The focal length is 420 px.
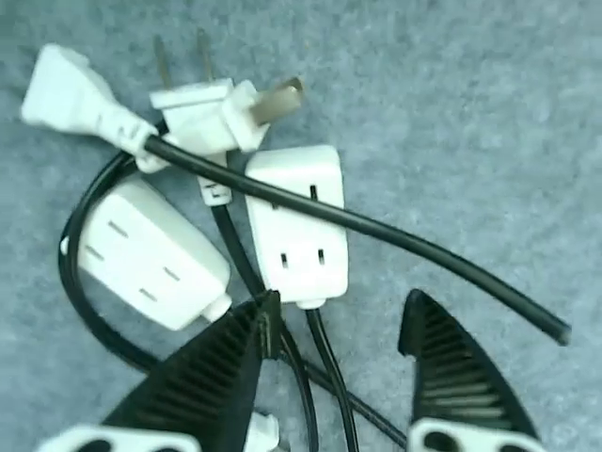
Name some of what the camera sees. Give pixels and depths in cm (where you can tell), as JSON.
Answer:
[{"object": "two-prong plug", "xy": [202, 99], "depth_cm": 12.3}, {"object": "outlet socket", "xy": [296, 227], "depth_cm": 13.8}, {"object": "black cable", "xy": [395, 240]}]

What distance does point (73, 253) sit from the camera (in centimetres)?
13.8

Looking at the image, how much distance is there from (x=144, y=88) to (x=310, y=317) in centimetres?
10.2

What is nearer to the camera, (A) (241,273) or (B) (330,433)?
(A) (241,273)

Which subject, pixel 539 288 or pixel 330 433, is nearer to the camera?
pixel 539 288

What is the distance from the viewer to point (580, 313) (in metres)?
0.169

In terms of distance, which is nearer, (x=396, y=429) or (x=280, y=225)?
(x=280, y=225)

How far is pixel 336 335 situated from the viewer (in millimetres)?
174

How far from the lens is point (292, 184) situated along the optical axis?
132 millimetres

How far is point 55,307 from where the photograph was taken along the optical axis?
0.169m

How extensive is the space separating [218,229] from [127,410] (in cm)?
8.1

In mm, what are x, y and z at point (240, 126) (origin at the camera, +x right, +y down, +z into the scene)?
(-20, -28, 121)

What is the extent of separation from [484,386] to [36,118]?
142 mm

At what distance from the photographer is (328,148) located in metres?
0.139

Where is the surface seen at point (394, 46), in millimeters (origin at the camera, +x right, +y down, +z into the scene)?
(26, -56, 133)

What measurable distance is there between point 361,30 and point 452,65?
0.031 meters

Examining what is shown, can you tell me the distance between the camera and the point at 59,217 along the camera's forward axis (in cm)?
15.4

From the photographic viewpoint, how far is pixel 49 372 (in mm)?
182
